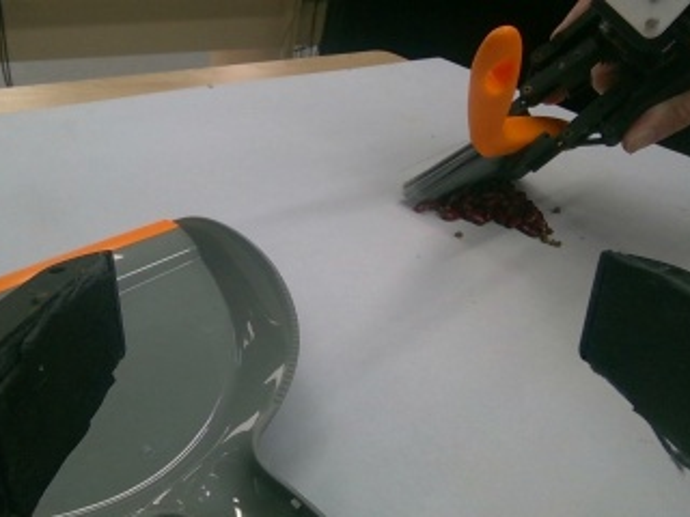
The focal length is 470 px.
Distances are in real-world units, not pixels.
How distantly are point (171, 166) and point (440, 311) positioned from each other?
0.20 m

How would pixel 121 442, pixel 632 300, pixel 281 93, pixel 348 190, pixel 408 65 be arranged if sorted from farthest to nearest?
1. pixel 408 65
2. pixel 281 93
3. pixel 348 190
4. pixel 121 442
5. pixel 632 300

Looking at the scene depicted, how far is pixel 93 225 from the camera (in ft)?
0.82

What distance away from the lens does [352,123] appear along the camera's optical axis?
444mm

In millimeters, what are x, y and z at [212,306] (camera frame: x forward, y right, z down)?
(220, -64, 23)

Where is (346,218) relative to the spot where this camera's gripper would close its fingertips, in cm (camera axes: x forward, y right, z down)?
(19.8, 0.1, -2.8)

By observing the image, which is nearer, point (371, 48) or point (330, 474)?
point (330, 474)

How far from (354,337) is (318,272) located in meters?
0.05

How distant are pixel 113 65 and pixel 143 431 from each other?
5.080 feet

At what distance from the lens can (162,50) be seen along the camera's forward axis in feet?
4.84

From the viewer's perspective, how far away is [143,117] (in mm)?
370

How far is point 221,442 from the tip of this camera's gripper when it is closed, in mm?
92

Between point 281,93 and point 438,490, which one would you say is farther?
point 281,93

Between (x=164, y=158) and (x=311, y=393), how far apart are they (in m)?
0.21

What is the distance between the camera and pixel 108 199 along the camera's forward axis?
0.27m

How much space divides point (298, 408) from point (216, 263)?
88mm

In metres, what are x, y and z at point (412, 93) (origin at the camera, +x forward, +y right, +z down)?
(0.553, 0.078, -0.192)

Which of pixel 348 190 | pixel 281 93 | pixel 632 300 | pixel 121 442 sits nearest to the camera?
pixel 632 300

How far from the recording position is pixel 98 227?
250 mm

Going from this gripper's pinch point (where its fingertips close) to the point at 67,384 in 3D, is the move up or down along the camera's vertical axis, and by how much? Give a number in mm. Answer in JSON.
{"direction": "down", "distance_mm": 17}

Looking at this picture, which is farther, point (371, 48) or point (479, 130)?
point (371, 48)

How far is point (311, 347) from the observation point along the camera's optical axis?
216mm

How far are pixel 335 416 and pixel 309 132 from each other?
0.28 meters

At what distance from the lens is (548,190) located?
40.9 centimetres

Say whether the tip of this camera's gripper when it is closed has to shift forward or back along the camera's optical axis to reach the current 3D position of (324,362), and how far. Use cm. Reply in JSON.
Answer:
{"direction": "forward", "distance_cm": 9.9}

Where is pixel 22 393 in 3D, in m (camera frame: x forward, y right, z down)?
(0.057, -0.042, 0.018)

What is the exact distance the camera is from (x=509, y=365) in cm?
23.5
